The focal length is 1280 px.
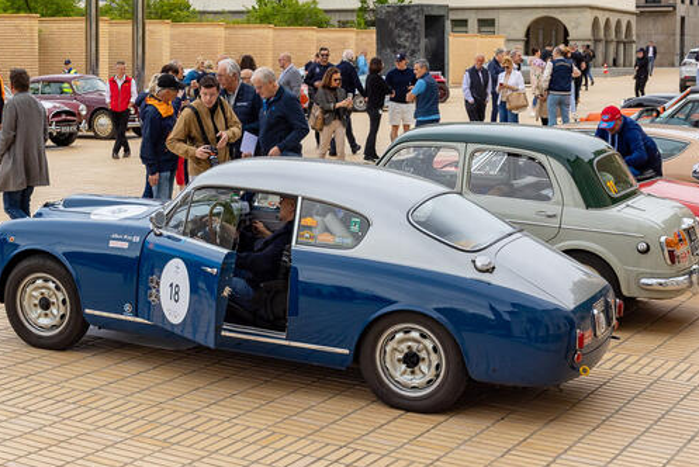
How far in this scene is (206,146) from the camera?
12131 mm

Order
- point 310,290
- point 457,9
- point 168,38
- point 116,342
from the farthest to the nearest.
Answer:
point 457,9
point 168,38
point 116,342
point 310,290

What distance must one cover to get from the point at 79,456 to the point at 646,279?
4.89 metres

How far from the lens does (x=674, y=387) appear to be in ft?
29.1

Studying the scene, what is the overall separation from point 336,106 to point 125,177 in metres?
3.58

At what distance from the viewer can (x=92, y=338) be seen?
9.50 metres

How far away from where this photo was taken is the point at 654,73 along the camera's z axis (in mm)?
78910

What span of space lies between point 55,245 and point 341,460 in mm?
2835

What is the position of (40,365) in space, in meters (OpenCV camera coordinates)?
(-2.10, 0.90, 8.63)

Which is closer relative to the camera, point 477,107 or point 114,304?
point 114,304

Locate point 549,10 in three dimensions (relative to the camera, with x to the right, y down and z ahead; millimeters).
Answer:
(11188, -12578, 73156)

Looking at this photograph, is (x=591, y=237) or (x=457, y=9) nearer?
(x=591, y=237)

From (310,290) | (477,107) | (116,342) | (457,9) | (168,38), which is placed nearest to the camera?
(310,290)

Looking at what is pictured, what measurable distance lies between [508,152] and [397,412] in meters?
3.19

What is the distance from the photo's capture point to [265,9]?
60758 millimetres

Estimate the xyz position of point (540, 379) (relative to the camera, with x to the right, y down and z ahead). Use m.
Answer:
(1.07, 0.82, 7.55)

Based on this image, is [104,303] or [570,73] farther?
[570,73]

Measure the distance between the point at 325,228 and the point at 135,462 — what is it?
196 centimetres

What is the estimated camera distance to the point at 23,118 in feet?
38.8

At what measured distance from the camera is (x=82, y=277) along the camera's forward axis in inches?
340

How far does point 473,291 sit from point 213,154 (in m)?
5.16

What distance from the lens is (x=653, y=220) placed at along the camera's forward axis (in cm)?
1020

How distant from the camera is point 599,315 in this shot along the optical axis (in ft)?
26.2
